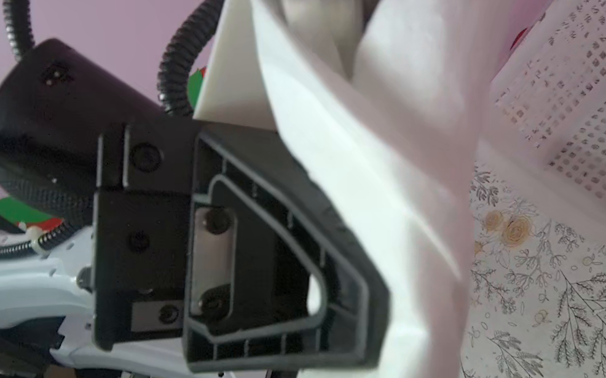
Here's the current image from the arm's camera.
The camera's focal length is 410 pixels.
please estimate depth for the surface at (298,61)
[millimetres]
About 75 millimetres.
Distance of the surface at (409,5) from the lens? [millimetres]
About 65 millimetres.
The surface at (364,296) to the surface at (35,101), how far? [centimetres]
About 16.9 centimetres.
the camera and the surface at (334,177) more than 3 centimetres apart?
Yes.
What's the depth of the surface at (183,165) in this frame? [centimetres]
About 12.5 centimetres.
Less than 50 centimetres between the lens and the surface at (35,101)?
Yes.
